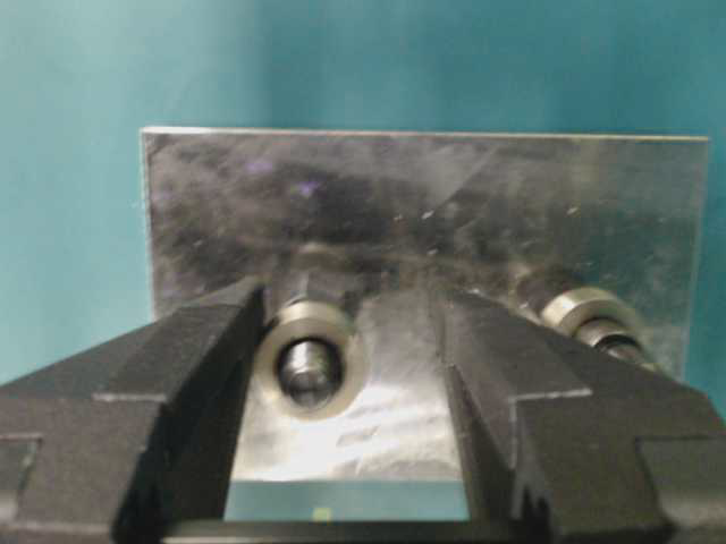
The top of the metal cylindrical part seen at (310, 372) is 8.0 cm above the table.
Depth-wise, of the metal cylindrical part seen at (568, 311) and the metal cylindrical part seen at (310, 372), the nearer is the metal cylindrical part seen at (310, 372).
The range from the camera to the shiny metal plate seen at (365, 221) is 19.7 cm.
